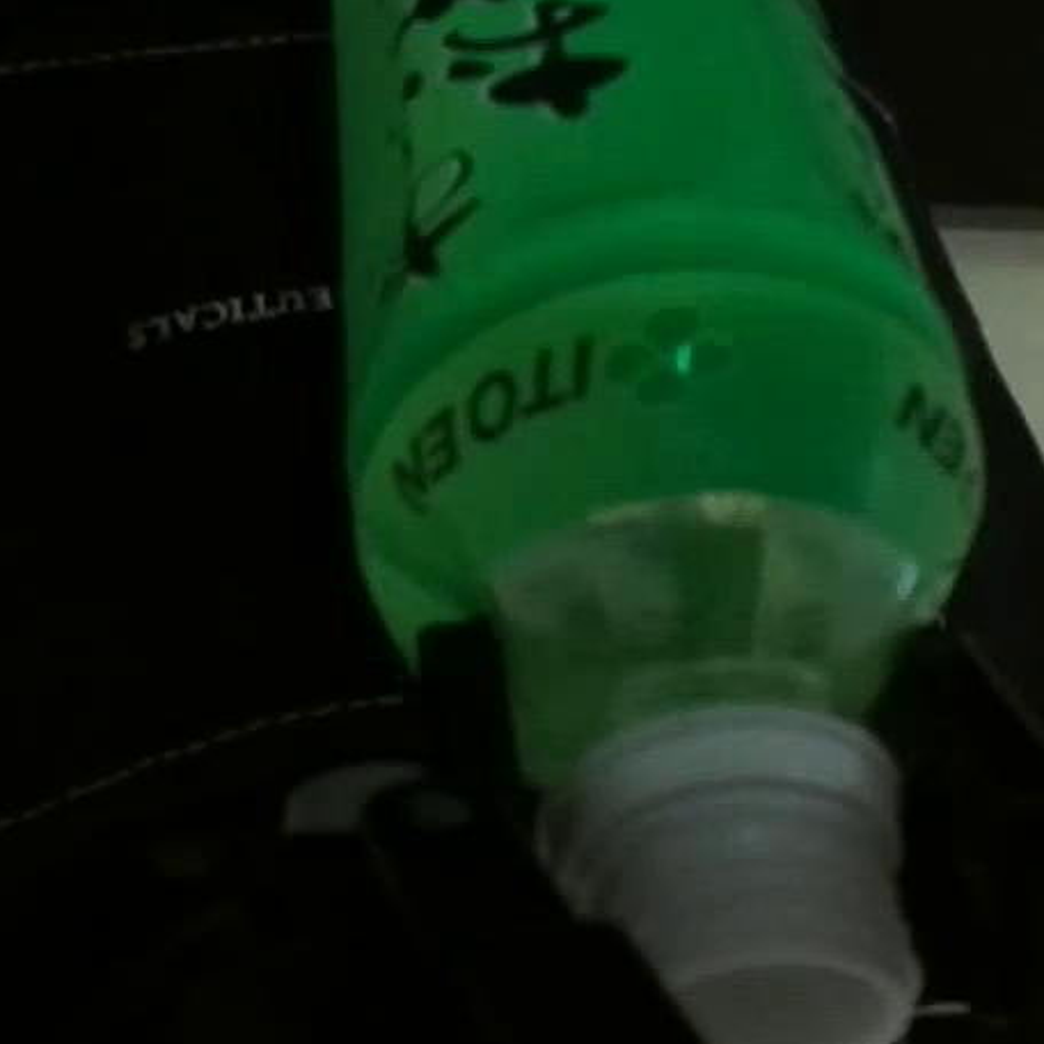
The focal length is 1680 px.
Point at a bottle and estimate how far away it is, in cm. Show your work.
Pixel: (667, 481)
Opposite edges: (349, 415), (964, 395)
Size in the image = √((964 - 349)² + (415 - 395)²) = 615 px
Real size ≈ 6.2 cm
Depth = focal length × real size / size in the image = 1680 × 6.2 / 615 = 16.9 cm
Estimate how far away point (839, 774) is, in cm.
14.4
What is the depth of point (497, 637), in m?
0.158
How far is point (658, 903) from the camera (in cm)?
13.9
